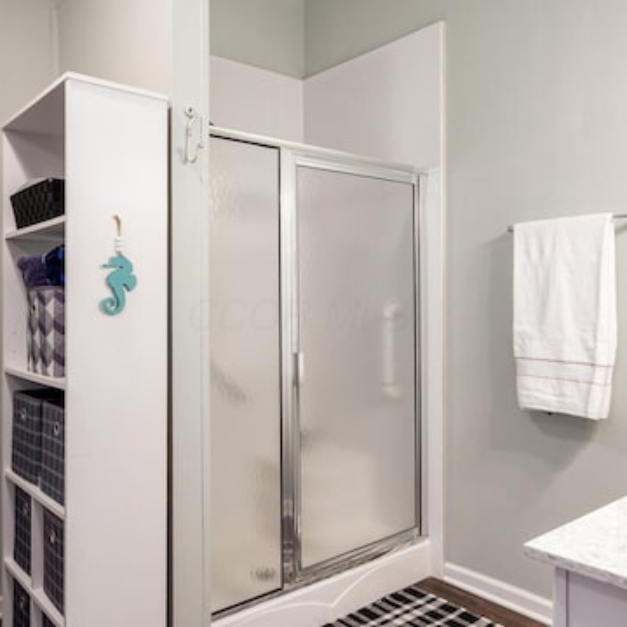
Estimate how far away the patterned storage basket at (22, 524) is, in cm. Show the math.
Endpoints: (22, 490), (22, 569)
Real size ≈ 25.9 cm
Size in the image = 569 - 490 = 79 px
Focal length ≈ 610 px
Distance = focal length * real size / size in the image = 610 * 25.9 / 79 = 200.0 cm
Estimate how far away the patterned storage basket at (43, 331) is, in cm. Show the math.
Endpoints: (46, 286), (45, 376)
Real size ≈ 26.6 cm
Size in the image = sqrt((46 - 45)^2 + (376 - 286)^2) = 90 px
Distance = focal length * real size / size in the image = 610 * 26.6 / 90 = 180.3 cm
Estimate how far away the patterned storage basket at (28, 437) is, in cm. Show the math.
Endpoints: (27, 394), (25, 479)
Real size ≈ 27.1 cm
Size in the image = sqrt((27 - 25)^2 + (479 - 394)^2) = 85 px
Distance = focal length * real size / size in the image = 610 * 27.1 / 85 = 194.5 cm
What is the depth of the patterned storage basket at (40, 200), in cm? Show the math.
Endpoints: (11, 211), (65, 193)
Real size ≈ 17.2 cm
Size in the image = sqrt((65 - 11)^2 + (211 - 193)^2) = 57 px
Distance = focal length * real size / size in the image = 610 * 17.2 / 57 = 184.1 cm
